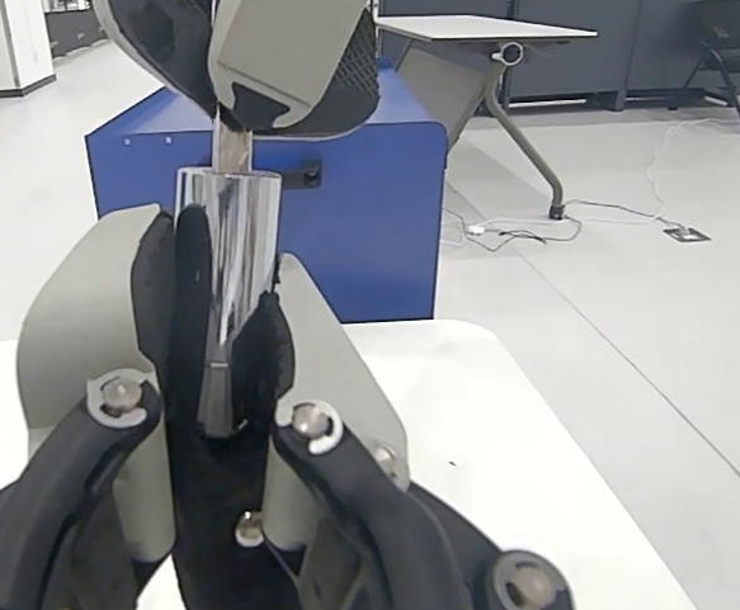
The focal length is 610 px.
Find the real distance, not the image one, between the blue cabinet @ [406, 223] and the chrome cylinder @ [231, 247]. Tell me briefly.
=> 0.62 meters
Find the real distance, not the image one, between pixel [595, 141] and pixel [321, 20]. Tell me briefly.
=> 4.05 meters
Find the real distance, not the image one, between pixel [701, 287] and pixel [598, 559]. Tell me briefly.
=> 2.06 meters
